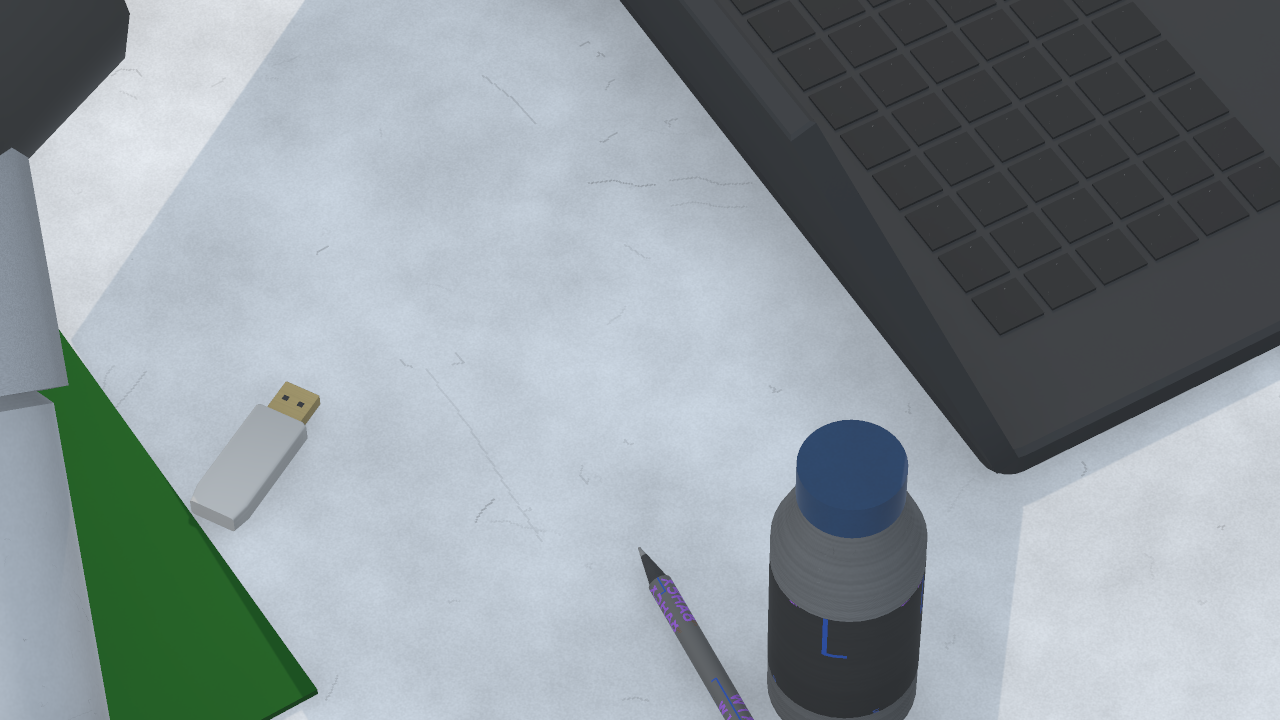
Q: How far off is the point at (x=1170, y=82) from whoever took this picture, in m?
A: 1.32
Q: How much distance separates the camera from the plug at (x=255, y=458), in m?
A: 1.24
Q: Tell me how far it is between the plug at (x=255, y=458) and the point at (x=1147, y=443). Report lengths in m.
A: 0.27
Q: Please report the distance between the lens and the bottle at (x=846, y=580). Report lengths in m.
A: 1.12
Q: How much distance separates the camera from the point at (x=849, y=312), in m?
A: 1.28
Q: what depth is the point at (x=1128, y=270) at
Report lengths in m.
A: 1.27
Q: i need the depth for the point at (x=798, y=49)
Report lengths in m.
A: 1.33
